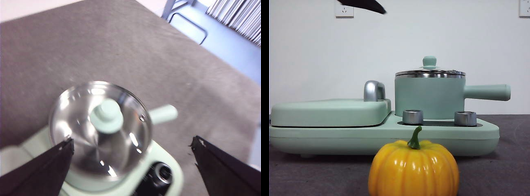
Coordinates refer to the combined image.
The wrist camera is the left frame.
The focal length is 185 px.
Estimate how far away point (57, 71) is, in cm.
49.7
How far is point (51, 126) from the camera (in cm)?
26.0
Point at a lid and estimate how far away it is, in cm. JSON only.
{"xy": [107, 116], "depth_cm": 25.5}
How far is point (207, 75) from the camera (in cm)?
68.5
